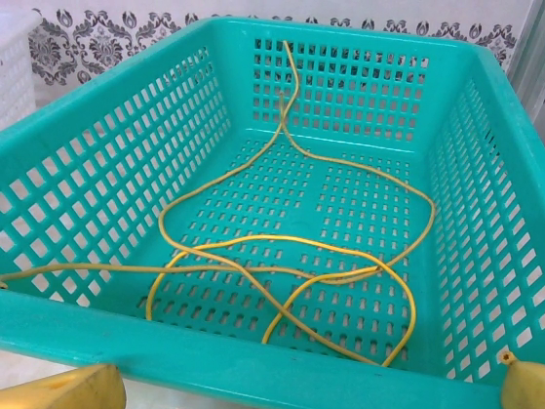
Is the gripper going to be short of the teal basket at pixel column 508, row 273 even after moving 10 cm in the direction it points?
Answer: No.
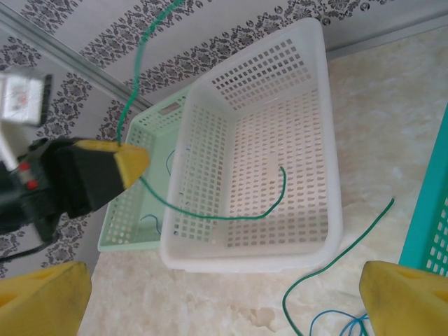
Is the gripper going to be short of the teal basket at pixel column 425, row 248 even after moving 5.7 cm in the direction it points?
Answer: Yes.
